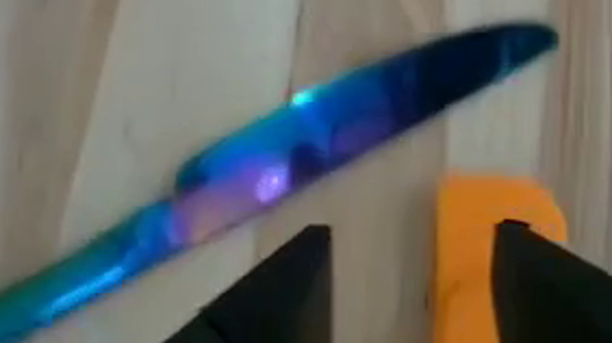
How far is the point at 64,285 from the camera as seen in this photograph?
15.8 centimetres

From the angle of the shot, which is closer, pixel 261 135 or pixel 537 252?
pixel 537 252

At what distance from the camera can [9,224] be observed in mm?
165

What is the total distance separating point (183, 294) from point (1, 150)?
0.055 m

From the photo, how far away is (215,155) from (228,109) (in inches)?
0.53

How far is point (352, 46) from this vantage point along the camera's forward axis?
181 mm

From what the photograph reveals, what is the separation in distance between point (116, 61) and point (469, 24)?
0.299ft

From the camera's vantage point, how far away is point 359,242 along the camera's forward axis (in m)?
0.164

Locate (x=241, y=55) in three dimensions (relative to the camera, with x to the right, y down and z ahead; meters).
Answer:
(-0.016, -0.029, 0.180)

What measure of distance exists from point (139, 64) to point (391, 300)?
84mm

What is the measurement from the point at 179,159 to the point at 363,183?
4.4 cm

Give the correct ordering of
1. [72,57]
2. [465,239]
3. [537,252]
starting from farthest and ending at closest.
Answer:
1. [72,57]
2. [465,239]
3. [537,252]

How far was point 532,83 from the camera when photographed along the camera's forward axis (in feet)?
0.585

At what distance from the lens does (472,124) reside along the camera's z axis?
6.87 inches

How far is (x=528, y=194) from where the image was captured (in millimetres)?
163

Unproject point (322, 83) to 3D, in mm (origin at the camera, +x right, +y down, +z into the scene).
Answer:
(4, -22, 177)

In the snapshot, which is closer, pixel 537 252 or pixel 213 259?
pixel 537 252

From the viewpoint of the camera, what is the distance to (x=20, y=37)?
0.592ft

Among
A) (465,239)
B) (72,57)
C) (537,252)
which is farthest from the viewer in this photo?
(72,57)

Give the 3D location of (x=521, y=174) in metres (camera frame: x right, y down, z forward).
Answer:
(0.053, 0.001, 0.170)

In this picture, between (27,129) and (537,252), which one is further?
(27,129)

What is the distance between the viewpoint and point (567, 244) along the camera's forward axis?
16.5 cm
